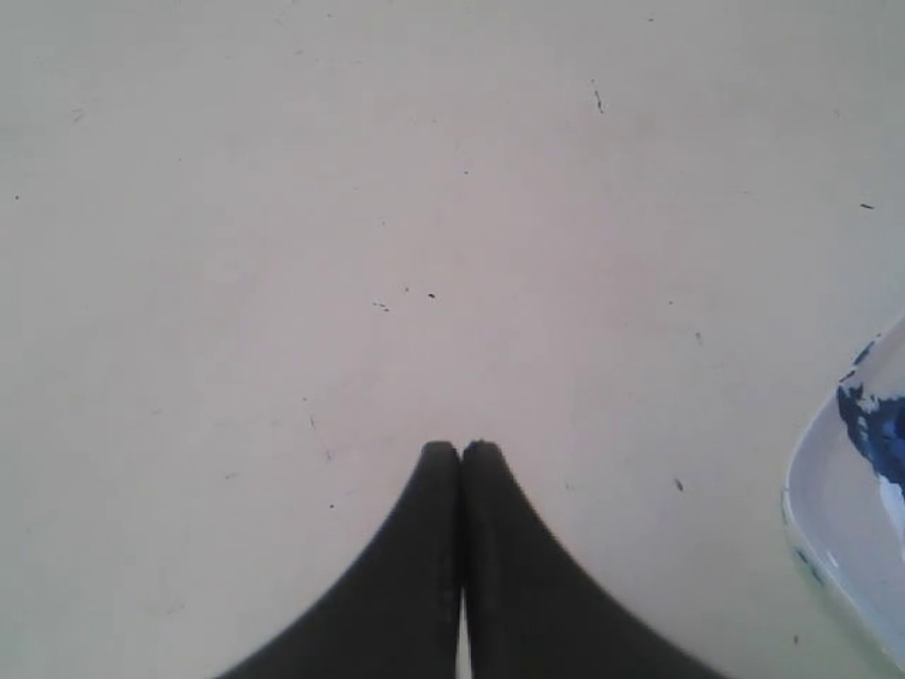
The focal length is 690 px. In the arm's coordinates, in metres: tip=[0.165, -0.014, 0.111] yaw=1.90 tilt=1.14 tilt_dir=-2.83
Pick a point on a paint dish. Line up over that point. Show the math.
Paint dish: at (833, 525)
Where the gripper would land: below the image
Error right in the image ≈ 0.128 m
Error up in the image ≈ 0.049 m
Image right, in the arm's axes = (cos(yaw), sin(yaw)) = (cos(1.90), sin(1.90)) = (-0.323, 0.946)
Image up, in the arm's axes = (-sin(yaw), cos(yaw)) = (-0.946, -0.323)
Move = error right · image right + error up · image up = 0.128 · (-0.323, 0.946) + 0.049 · (-0.946, -0.323) = (-0.088, 0.105) m
Goal = tip + move = (0.165, -0.014) + (-0.088, 0.105) = (0.077, 0.091) m
Length of the move = √((-0.088)² + 0.105²) = 0.137 m
Lined up to begin with (within 0.02 m)? 0.137 ≥ 0.02, so no
